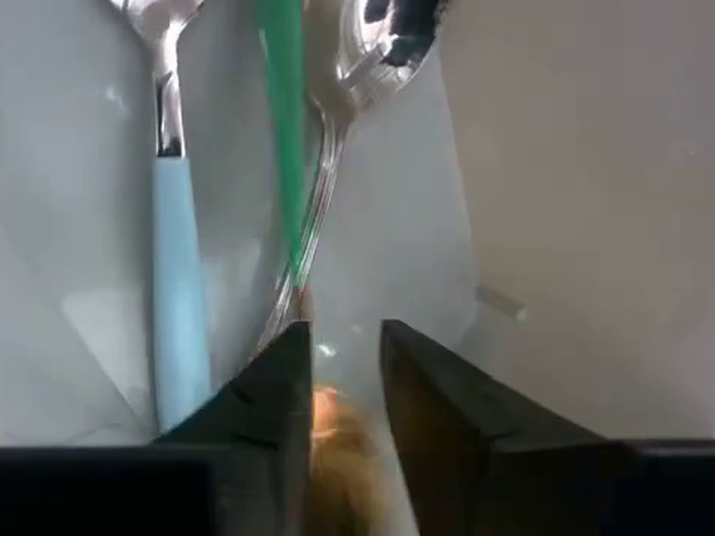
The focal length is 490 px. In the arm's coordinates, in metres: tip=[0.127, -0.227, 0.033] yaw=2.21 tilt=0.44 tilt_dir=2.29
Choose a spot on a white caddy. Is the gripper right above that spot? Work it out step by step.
White caddy: at (17, 195)
Where the gripper would land: (285, 285)
Error right in the image ≈ -0.065 m
Error up in the image ≈ 0.032 m
Image right, in the arm's axes = (cos(yaw), sin(yaw)) = (cos(2.21), sin(2.21)) = (-0.597, 0.803)
Image up, in the arm's axes = (-sin(yaw), cos(yaw)) = (-0.803, -0.597)
Move = error right × image right + error up × image up = -0.065 × (-0.597, 0.803) + 0.032 × (-0.803, -0.597) = (0.013, -0.071) m
Goal = tip + move = (0.127, -0.227) + (0.013, -0.071) = (0.140, -0.298) m
Length of the move = √(0.013² + (-0.071)²) = 0.072 m
Lined up (within 0.02 m)? 0.072 ≥ 0.02, so no
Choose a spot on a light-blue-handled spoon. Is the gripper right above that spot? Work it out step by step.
Light-blue-handled spoon: at (176, 253)
Where the gripper would land: (285, 285)
Error right in the image ≈ -0.032 m
Error up in the image ≈ 0.016 m
Image right, in the arm's axes = (cos(yaw), sin(yaw)) = (cos(2.21), sin(2.21)) = (-0.597, 0.803)
Image up, in the arm's axes = (-sin(yaw), cos(yaw)) = (-0.803, -0.597)
Move = error right × image right + error up × image up = -0.032 × (-0.597, 0.803) + 0.016 × (-0.803, -0.597) = (0.006, -0.035) m
Goal = tip + move = (0.127, -0.227) + (0.006, -0.035) = (0.133, -0.262) m
Length of the move = √(0.006² + (-0.035)²) = 0.036 m
Lined up (within 0.02 m)? 0.036 ≥ 0.02, so no
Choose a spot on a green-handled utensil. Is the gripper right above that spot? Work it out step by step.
Green-handled utensil: at (280, 136)
Where the gripper would land: (285, 285)
Error right in the image ≈ 0.000 m
Error up in the image ≈ 0.044 m
Image right, in the arm's axes = (cos(yaw), sin(yaw)) = (cos(2.21), sin(2.21)) = (-0.597, 0.803)
Image up, in the arm's axes = (-sin(yaw), cos(yaw)) = (-0.803, -0.597)
Move = error right × image right + error up × image up = 0.000 × (-0.597, 0.803) + 0.044 × (-0.803, -0.597) = (-0.035, -0.026) m
Goal = tip + move = (0.127, -0.227) + (-0.035, -0.026) = (0.092, -0.253) m
Length of the move = √((-0.035)² + (-0.026)²) = 0.044 m
Lined up (within 0.02 m)? 0.044 ≥ 0.02, so no
